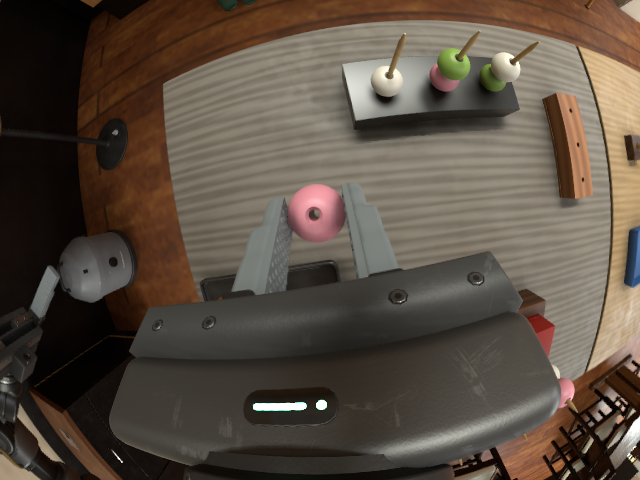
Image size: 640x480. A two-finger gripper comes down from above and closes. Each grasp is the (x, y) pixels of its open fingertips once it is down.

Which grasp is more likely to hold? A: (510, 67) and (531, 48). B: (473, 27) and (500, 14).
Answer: A

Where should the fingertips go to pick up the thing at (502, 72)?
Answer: [[506, 47], [531, 69]]

